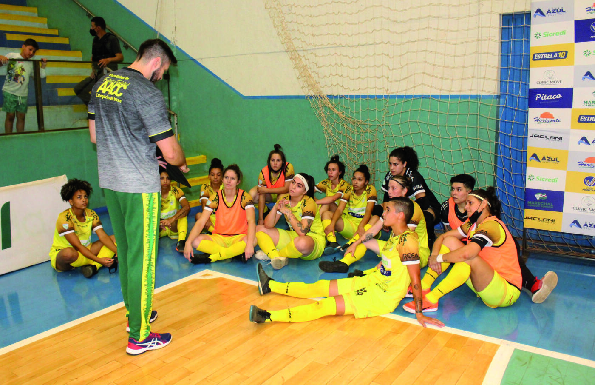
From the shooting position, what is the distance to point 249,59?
6.90m

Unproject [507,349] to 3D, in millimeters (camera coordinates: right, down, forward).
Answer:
(1317, 986, 2918)

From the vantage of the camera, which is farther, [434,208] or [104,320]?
[434,208]

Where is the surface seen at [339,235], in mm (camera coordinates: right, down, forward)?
(510, 528, 5676)

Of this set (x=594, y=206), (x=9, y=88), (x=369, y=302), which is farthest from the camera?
(x=9, y=88)

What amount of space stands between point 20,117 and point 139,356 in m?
4.55

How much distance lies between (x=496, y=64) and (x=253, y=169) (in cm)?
372

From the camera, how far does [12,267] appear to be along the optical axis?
461 centimetres

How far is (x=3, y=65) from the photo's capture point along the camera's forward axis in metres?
5.82

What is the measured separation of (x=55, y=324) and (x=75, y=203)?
1.33 metres

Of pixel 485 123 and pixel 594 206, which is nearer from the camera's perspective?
pixel 594 206

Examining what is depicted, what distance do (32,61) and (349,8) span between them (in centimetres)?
414

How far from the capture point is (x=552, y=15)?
4.09m

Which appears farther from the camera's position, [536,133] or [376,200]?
[376,200]

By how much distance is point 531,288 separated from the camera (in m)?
3.71

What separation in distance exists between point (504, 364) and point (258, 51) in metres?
5.37

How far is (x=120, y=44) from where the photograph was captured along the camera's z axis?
8.07 meters

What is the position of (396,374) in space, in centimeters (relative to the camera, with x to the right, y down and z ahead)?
(57, 104, 266)

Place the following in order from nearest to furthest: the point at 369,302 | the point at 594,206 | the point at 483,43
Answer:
the point at 369,302 < the point at 594,206 < the point at 483,43

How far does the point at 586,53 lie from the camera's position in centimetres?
400

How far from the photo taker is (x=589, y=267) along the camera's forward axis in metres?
4.38

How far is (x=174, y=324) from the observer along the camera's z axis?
334 centimetres

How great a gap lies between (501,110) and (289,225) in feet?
8.33
